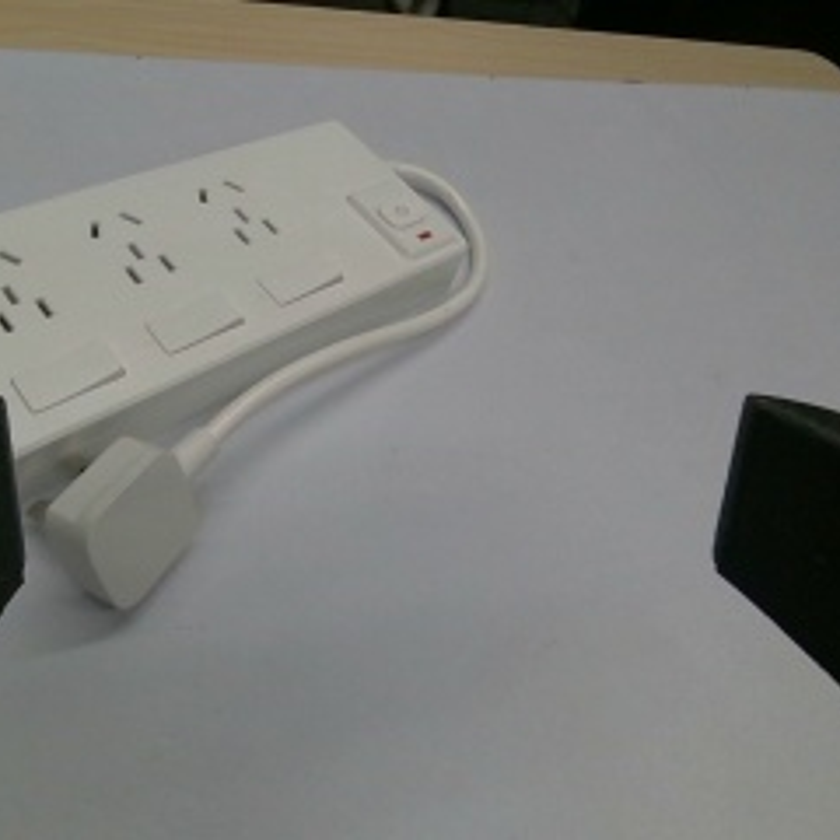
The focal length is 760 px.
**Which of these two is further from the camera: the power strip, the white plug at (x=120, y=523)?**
The power strip is deeper.

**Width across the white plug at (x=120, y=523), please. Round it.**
4 centimetres or so.

